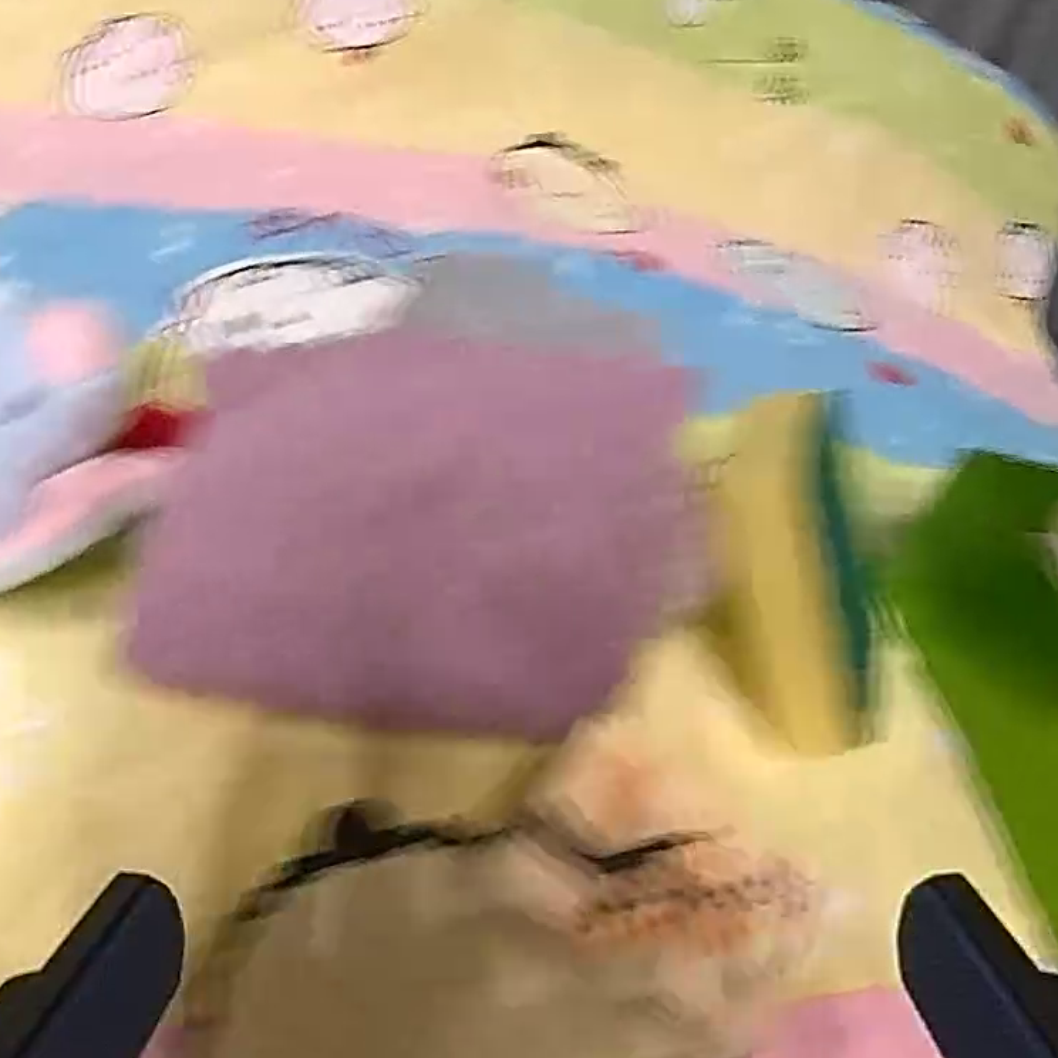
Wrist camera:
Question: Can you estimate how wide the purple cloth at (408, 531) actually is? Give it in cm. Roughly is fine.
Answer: Roughly 13 centimeters

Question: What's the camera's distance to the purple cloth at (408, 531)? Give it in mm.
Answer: Roughly 200 millimeters

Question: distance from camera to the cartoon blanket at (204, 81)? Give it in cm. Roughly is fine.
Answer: Roughly 41 centimeters

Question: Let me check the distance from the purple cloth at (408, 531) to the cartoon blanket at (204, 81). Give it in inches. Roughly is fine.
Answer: Roughly 16 inches

